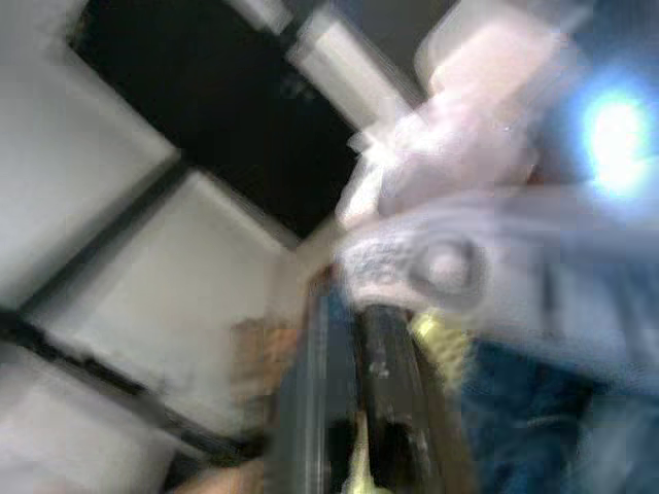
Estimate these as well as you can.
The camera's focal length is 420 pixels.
Q: Checking: how far is the spot at (396, 423) from my camera right now, in cm? Roughly is fine. Format: JSON
A: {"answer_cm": 6}
Q: how far away is the spot at (396, 423) from the spot at (327, 402)
[cm] Roughly is fine. Format: JSON
A: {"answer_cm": 1}
Q: Where along the depth axis is the spot at (413, 452), counting from the camera, in cm? Roughly is fine. Format: JSON
A: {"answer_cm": 6}
